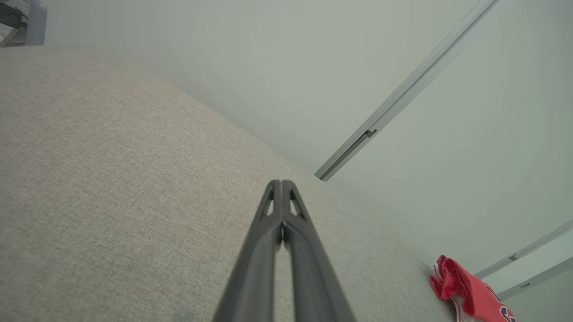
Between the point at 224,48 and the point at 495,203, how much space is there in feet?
3.391

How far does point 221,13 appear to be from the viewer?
54.8cm

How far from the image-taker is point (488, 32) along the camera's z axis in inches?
20.34

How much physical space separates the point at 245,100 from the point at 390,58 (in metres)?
0.416

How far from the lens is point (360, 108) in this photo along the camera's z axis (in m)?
0.659

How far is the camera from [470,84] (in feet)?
1.921

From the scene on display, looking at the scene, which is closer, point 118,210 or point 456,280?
point 118,210

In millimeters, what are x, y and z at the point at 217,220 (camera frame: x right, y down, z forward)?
(-70, 68, 229)

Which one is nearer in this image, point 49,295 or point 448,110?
point 49,295

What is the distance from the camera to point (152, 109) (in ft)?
1.012

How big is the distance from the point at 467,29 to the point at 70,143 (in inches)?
30.64

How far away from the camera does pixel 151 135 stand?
0.871ft

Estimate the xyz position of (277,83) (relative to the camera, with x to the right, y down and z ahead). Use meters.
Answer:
(-0.022, -0.206, 0.636)

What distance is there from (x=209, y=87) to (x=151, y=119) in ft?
1.289

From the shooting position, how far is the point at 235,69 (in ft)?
2.034

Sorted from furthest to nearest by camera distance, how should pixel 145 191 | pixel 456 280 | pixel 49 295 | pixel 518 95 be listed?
1. pixel 518 95
2. pixel 456 280
3. pixel 145 191
4. pixel 49 295

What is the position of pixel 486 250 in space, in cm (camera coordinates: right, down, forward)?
(82.8, 39.4, 87.3)

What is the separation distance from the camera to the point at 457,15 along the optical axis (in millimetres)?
509

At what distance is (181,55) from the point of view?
0.606 meters

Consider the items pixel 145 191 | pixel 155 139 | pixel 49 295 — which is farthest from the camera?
pixel 155 139

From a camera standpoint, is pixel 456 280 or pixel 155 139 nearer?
pixel 155 139

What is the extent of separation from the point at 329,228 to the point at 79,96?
366 millimetres

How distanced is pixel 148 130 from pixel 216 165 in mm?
91
